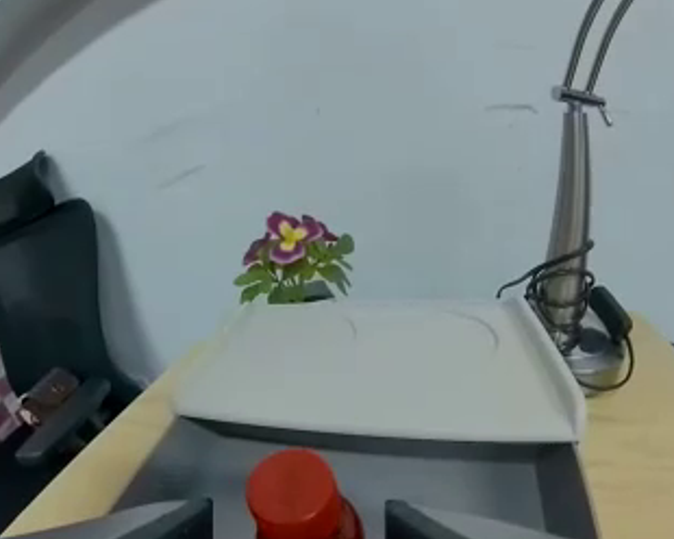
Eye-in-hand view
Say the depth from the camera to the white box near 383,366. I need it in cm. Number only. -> 21.2
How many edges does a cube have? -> A cube has twelve edges.
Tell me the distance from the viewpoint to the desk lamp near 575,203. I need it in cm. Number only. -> 26.7
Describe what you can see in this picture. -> A gripper is at a red-topped object in front of an open grey and white box. Behind the box are a purple and yellow flower with green leaves and a metal stand with a black cord wrapped around it. A black chair is on the left, and the wall behind is pale.
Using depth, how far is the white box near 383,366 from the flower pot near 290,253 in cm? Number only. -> 15.1
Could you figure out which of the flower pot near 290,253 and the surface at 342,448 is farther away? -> flower pot near 290,253
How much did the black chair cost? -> I can't tell from the photo.
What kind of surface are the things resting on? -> They are on a light wood-coloured table or desk.
